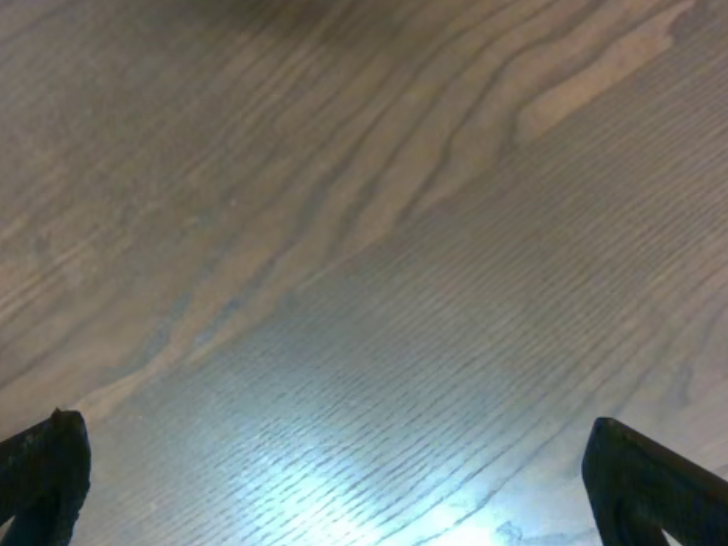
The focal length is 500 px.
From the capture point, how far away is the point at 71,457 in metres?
0.087

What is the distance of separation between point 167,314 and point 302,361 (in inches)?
3.13

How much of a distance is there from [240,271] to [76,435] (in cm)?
18.9

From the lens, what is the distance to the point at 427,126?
0.905 ft

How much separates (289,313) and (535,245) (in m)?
0.142

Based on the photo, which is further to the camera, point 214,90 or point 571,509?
point 571,509

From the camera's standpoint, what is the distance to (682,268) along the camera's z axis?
0.962 feet

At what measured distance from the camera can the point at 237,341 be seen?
278 mm

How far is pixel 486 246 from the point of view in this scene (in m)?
0.284

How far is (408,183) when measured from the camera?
0.278 m

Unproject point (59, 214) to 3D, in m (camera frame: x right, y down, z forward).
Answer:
(-0.167, -0.032, 0.265)

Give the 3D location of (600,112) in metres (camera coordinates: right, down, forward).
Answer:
(0.130, -0.089, 0.282)

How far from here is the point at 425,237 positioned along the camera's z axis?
11.06 inches

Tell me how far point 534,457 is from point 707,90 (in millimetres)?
227

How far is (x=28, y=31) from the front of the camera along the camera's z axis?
10.08 inches

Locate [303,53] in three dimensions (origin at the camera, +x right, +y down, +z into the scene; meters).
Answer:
(-0.033, -0.118, 0.268)

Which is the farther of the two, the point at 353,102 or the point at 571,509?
the point at 571,509

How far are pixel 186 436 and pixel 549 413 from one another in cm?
20.9

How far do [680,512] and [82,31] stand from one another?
0.315 meters

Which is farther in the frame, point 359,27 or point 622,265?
point 622,265

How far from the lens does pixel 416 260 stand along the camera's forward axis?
0.924ft
